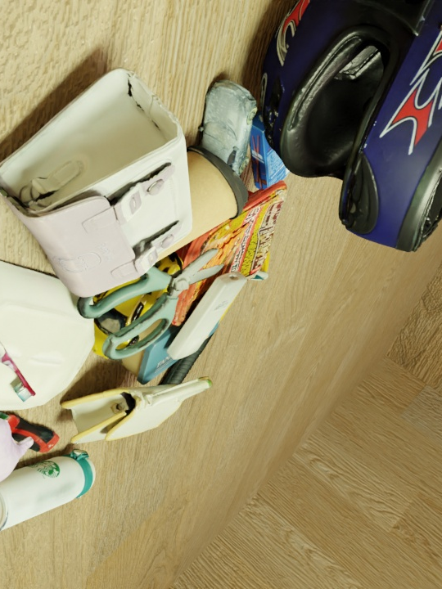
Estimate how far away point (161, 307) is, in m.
0.775
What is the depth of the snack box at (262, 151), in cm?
96.6
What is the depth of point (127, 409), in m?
0.966
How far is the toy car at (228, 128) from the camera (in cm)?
80.8
